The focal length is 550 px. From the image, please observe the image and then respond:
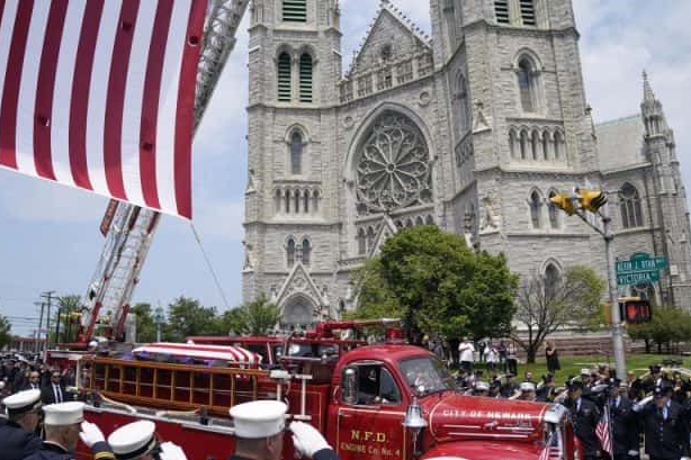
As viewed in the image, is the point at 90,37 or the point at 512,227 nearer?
the point at 90,37

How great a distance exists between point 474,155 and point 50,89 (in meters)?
29.3

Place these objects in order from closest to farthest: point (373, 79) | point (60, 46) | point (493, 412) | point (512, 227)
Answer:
point (493, 412)
point (60, 46)
point (512, 227)
point (373, 79)

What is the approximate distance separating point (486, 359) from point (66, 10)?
26773 millimetres

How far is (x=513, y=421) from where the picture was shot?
614 cm

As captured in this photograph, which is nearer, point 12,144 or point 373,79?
point 12,144

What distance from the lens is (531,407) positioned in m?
6.30

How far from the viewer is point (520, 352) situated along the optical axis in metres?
32.2

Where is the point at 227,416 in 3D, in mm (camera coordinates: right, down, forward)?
(-1573, 2500, 7255)

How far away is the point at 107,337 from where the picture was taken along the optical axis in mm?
12291

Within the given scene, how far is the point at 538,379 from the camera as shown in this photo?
2197 cm

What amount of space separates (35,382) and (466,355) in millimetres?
14713

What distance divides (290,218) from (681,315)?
28217 mm

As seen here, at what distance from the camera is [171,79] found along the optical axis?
8528 mm

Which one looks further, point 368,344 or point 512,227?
point 512,227

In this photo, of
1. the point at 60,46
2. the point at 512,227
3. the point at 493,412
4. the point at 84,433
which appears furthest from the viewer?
the point at 512,227

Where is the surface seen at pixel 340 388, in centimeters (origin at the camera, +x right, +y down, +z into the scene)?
(-6, 200, 688)

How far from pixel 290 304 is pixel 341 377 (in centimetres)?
3492

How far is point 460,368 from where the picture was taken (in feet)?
69.7

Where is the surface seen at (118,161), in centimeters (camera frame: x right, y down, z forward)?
(-342, -103, 817)

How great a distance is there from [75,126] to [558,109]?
3267cm

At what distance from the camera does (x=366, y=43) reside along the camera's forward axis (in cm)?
4785

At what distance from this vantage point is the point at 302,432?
3.04 m
